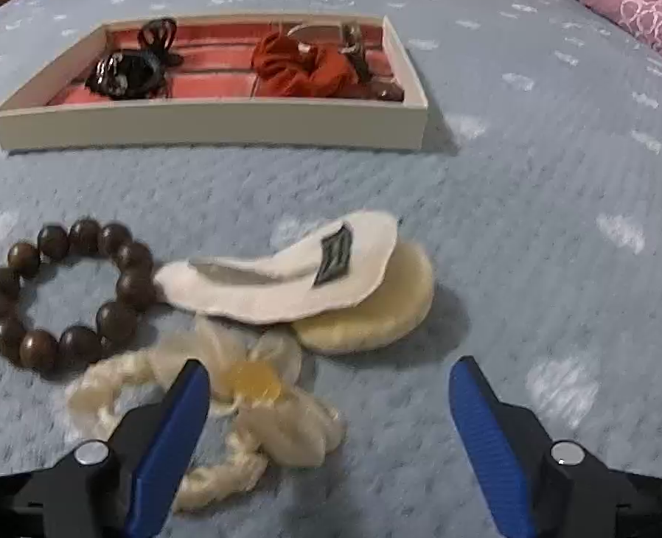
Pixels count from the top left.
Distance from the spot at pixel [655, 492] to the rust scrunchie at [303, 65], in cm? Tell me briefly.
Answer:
Best guess: 34.4 cm.
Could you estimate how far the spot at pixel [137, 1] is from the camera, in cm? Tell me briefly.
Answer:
Approximately 67.2 cm.
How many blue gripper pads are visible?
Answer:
Two blue pads.
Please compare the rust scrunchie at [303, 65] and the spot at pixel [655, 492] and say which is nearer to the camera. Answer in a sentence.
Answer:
It looks like the spot at pixel [655, 492] is nearer.
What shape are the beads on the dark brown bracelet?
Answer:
The beads are round, like little balls.
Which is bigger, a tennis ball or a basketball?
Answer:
A basketball.
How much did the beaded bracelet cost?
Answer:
I can't tell the bracelet's price from a photo.
